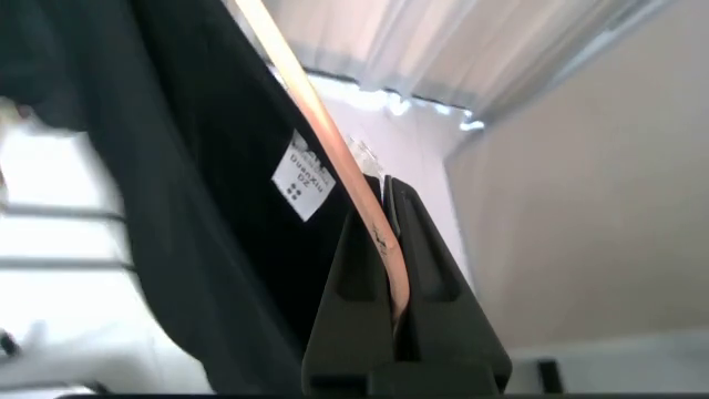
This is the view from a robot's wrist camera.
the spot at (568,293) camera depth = 3.3 feet.
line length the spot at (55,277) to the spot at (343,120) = 3.3 feet.
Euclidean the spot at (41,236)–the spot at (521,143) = 4.7 feet.
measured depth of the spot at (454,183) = 4.8 feet.
